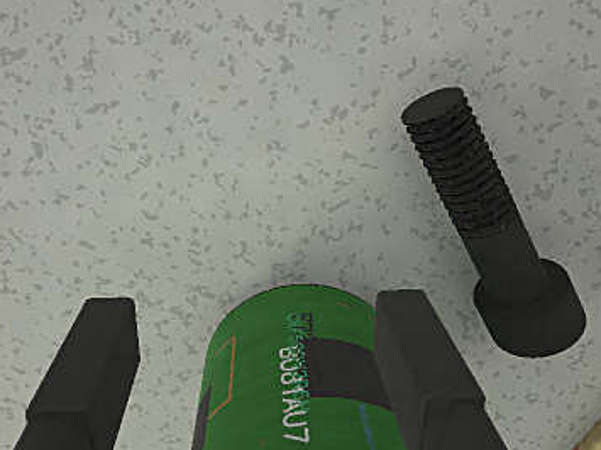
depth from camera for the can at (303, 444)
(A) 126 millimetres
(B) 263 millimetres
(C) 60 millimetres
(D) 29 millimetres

(A)

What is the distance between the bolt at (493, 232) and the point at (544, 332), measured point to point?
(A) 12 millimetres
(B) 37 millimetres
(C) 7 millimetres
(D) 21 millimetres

(B)

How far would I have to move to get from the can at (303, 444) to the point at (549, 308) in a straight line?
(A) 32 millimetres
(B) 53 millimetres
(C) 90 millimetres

(C)

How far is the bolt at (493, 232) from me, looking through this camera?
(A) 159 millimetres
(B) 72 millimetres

(A)

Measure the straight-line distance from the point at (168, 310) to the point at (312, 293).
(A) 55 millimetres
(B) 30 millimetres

(A)

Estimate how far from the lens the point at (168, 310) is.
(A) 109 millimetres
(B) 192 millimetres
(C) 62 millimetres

(B)

